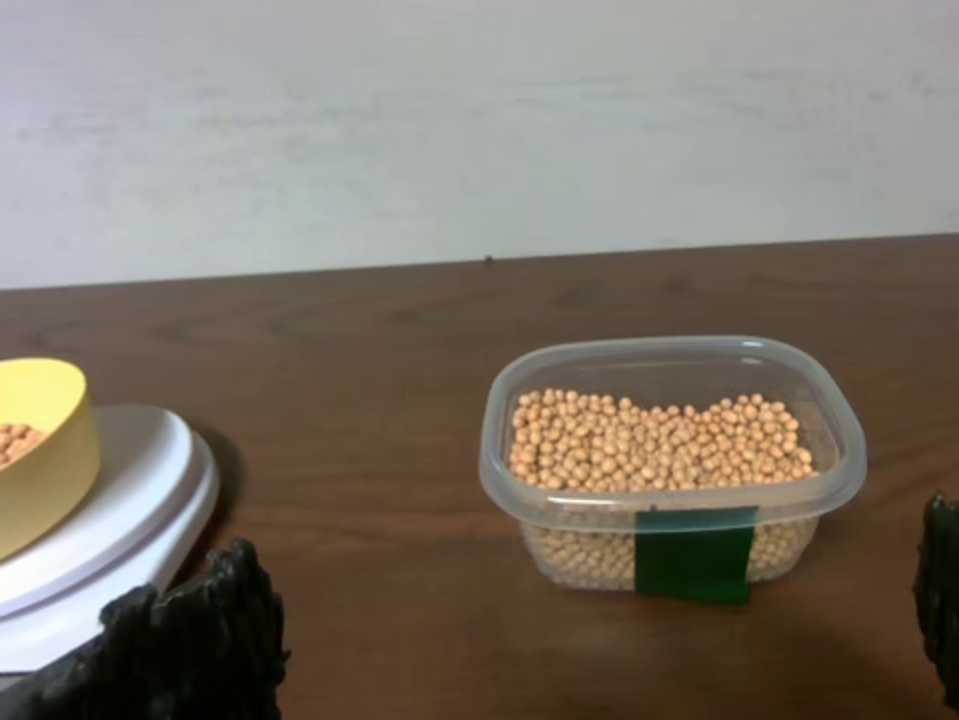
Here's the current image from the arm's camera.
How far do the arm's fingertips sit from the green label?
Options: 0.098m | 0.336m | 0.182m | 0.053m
0.182m

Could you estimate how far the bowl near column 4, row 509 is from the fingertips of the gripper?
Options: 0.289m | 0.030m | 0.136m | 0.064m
0.289m

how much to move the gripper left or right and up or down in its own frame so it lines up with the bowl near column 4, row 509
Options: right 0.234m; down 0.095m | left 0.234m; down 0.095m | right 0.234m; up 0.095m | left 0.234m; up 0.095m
left 0.234m; down 0.095m

